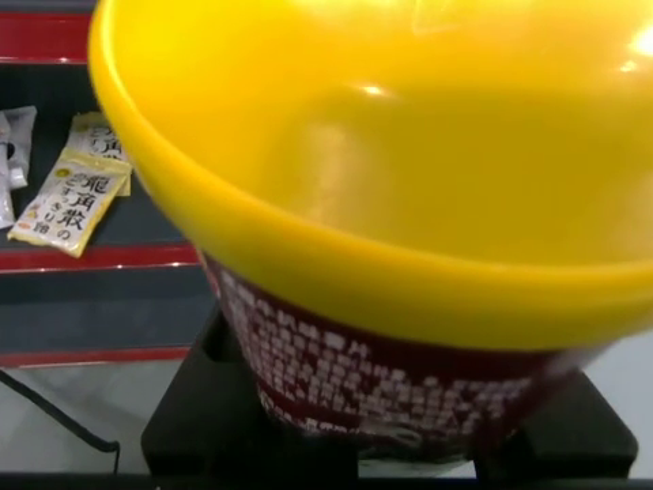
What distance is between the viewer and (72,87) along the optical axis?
0.81 metres

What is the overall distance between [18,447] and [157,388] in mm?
329

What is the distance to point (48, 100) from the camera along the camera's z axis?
0.83 m

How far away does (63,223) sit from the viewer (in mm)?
726

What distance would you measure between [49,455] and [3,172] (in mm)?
696

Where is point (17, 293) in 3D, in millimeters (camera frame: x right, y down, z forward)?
(-766, 120, 1096)

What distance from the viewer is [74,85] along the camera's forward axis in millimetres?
811

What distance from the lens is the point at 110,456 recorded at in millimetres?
1051

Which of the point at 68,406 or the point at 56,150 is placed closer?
the point at 56,150

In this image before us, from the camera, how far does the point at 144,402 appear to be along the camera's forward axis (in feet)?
3.64

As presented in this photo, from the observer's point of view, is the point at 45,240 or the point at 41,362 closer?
the point at 45,240

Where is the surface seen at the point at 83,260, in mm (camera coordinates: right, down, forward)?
(-406, 26, 741)

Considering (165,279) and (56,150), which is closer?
(56,150)

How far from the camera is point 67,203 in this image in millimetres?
745

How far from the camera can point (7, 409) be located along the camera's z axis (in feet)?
3.53

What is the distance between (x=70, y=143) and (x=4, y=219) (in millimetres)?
176

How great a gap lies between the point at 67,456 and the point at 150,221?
683 millimetres

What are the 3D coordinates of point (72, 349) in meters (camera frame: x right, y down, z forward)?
(-0.599, 0.246, 1.047)

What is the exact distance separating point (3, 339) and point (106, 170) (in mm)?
578

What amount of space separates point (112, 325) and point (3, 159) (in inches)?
18.50

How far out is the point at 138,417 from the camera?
1.10 meters
